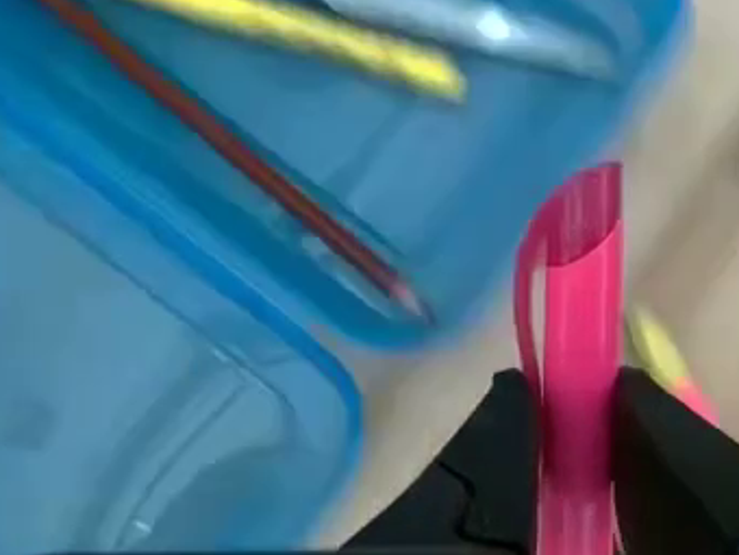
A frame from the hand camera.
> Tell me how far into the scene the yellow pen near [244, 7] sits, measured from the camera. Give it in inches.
~8 in.
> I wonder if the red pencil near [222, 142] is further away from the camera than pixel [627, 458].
Yes.
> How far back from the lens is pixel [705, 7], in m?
~0.21 m.
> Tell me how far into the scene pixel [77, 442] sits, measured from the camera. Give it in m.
~0.22 m.
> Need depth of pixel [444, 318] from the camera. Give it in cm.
~21 cm.
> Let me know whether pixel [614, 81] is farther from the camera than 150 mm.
Yes.
